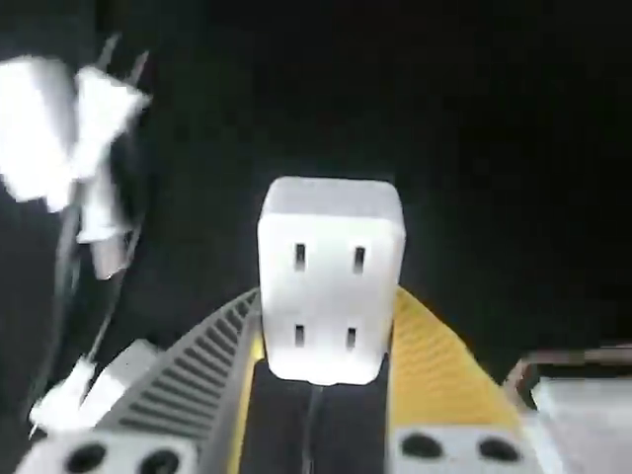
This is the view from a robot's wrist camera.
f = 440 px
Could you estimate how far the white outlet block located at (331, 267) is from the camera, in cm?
Roughly 10.8 centimeters from the viewpoint.
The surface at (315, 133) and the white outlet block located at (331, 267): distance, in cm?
Around 10.7 centimeters, point to point.
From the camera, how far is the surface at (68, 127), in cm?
Its depth is about 23.7 centimeters.
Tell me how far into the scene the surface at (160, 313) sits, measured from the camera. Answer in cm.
Approximately 24.9 centimeters.
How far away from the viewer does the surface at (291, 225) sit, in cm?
Depth: 10.4 centimeters.
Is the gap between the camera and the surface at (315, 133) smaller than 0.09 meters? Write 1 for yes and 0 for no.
0
